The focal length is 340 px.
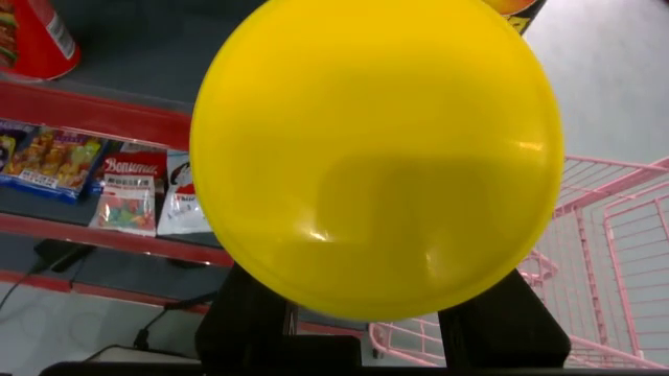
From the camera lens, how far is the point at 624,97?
180.7 centimetres

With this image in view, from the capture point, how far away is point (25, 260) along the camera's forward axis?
102.4 cm

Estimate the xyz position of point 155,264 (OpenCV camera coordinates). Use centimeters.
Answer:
(-55.6, 24.1, 107.2)

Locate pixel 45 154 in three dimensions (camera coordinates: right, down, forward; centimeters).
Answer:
(-60.1, -7.1, 71.4)

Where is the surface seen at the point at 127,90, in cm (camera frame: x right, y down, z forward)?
(-19.4, -9.2, 32.2)

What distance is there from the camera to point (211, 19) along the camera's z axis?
393mm

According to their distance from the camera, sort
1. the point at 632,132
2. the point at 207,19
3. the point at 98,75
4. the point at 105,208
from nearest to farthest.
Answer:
the point at 98,75, the point at 207,19, the point at 105,208, the point at 632,132

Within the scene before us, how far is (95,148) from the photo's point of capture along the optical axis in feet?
2.411

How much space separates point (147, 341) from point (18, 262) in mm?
445

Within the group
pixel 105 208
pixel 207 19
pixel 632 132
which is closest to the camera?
pixel 207 19

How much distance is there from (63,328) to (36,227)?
55.1cm

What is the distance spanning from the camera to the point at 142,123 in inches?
12.60

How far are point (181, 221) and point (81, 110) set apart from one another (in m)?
0.422

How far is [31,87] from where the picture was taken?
30.7 cm

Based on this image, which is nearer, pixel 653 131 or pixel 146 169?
pixel 146 169

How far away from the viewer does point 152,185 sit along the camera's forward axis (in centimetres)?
70.8

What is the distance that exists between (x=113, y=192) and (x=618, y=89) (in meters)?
2.342

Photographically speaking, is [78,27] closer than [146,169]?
Yes

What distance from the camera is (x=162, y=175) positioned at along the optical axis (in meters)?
0.718

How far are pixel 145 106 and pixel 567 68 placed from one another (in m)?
2.190

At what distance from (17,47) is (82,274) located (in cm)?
99.4

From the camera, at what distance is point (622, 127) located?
1709 millimetres

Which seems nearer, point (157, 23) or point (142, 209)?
point (157, 23)
